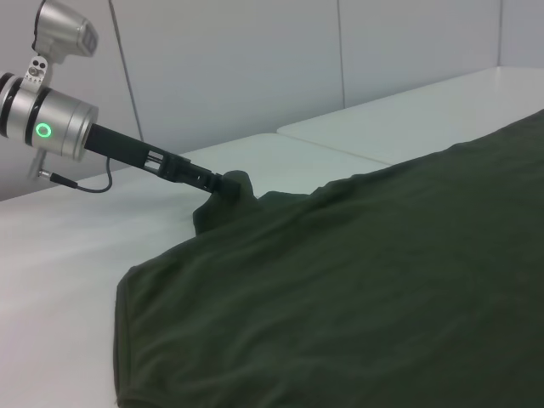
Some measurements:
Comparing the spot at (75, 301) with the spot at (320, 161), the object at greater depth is the spot at (320, 161).
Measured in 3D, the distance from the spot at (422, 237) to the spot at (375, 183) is 0.143 m.
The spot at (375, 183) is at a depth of 0.575 m.
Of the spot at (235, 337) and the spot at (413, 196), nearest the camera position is the spot at (235, 337).
